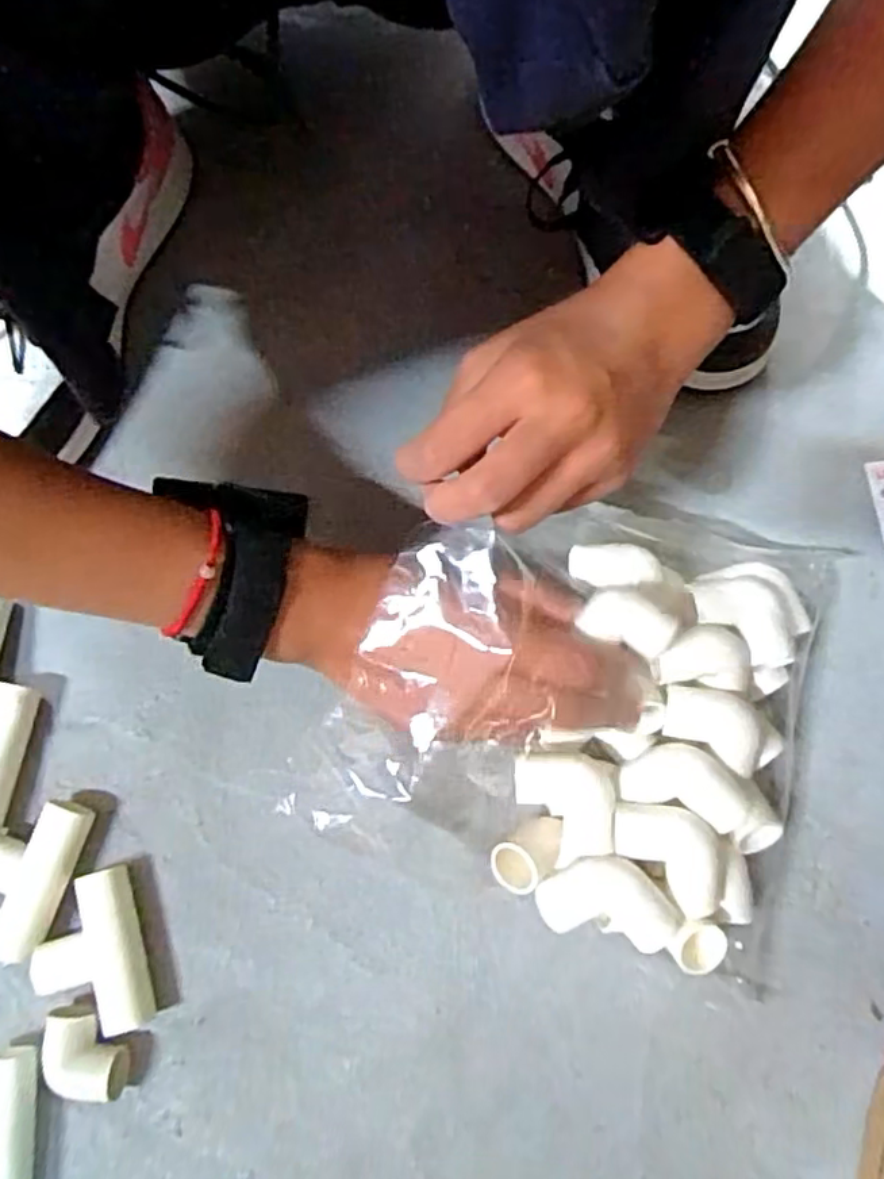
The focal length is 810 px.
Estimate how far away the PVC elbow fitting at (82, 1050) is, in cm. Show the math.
Edge pixels: (84, 1008), (84, 1103)
Real size ≈ 4.4 cm
Size in the image = 1103 - 1008 = 95 px
Depth = focal length * real size / size in the image = 810 * 4.4 / 95 = 37.5 cm
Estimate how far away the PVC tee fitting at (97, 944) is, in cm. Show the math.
Edge pixels: (112, 866), (112, 1038)
Real size ≈ 8.3 cm
Size in the image = 1038 - 866 = 172 px
Depth = focal length * real size / size in the image = 810 * 8.3 / 172 = 39.1 cm
